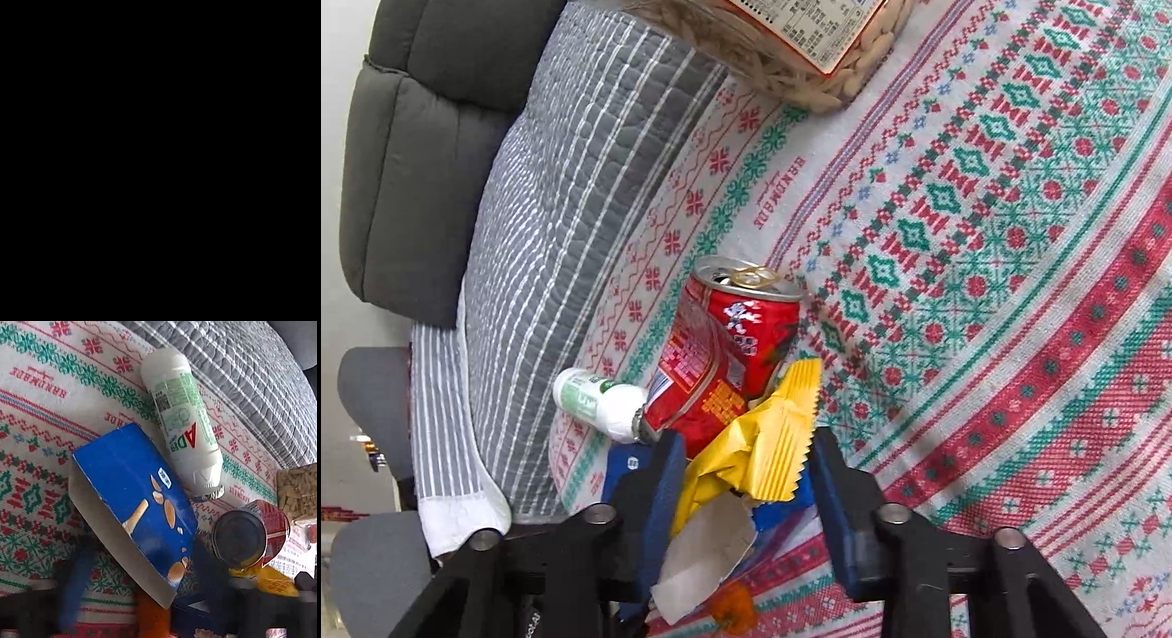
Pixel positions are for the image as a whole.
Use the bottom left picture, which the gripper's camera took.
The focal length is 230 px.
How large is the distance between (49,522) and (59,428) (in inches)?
2.23

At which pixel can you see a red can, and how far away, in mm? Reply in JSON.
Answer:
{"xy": [251, 534], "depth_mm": 176}

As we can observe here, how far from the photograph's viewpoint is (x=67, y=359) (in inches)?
5.35

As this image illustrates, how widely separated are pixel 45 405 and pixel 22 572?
98 millimetres

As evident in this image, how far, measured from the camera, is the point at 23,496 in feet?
0.347

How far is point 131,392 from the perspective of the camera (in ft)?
0.551

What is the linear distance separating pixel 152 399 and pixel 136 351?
0.047 metres

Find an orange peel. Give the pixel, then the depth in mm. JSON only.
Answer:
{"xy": [147, 636], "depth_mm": 120}

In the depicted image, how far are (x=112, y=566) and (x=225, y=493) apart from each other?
0.141m

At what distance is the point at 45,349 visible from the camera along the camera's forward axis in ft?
0.410

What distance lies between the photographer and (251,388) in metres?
0.267

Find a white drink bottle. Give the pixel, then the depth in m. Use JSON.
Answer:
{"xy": [183, 421], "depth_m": 0.155}

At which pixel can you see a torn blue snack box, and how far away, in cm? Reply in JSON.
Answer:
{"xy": [136, 506], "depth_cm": 12.0}

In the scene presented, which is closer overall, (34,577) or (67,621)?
(67,621)

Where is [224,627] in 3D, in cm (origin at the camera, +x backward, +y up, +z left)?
(-6.9, -5.5, -2.5)

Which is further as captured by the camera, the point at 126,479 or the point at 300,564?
the point at 300,564

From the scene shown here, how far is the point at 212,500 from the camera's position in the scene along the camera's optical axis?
21.1 cm

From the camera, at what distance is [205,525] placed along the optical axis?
19.6 cm

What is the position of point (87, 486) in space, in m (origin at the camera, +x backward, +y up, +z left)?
(-0.107, -0.003, 0.034)

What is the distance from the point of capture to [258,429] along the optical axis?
0.302 metres

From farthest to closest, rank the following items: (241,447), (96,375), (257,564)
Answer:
(241,447) → (257,564) → (96,375)
